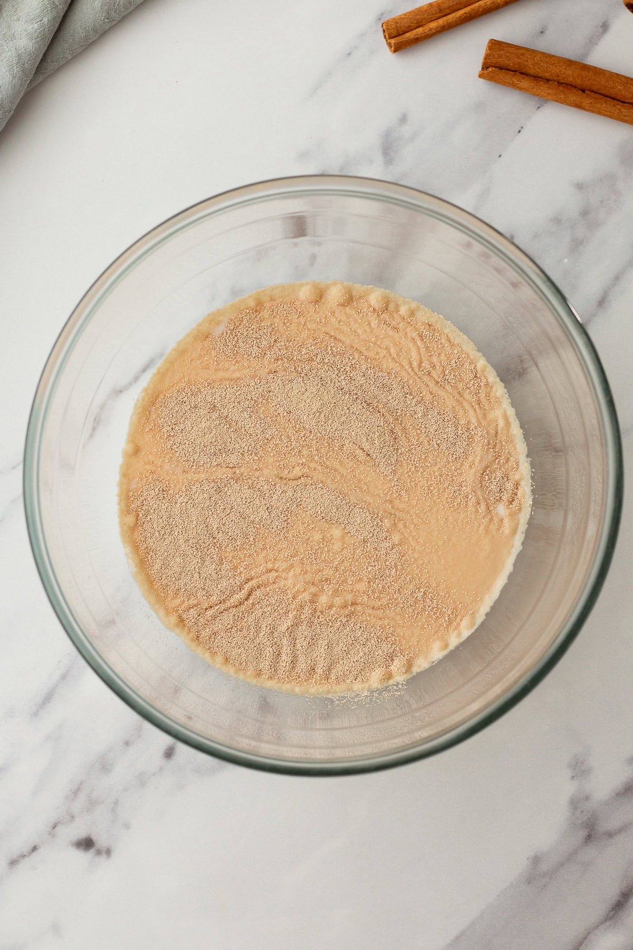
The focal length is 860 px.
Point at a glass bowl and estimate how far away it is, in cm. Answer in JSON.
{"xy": [362, 256], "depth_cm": 34.3}
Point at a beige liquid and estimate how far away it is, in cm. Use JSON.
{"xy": [324, 487], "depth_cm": 32.7}
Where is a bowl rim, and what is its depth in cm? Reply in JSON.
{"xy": [435, 213], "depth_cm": 32.1}
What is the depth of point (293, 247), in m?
0.343
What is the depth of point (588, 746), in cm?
33.6
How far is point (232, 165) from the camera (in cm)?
33.7
